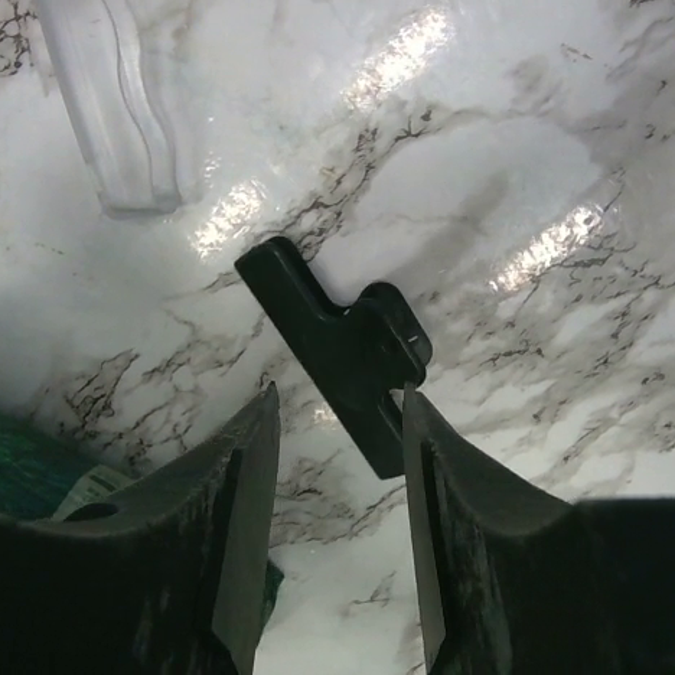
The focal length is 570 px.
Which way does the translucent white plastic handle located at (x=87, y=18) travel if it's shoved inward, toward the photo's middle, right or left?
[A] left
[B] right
[B] right
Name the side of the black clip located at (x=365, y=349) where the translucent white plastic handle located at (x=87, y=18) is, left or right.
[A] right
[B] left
[B] left
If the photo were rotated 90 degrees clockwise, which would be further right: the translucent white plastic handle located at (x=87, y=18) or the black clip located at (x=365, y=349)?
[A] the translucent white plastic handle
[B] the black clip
[A] the translucent white plastic handle
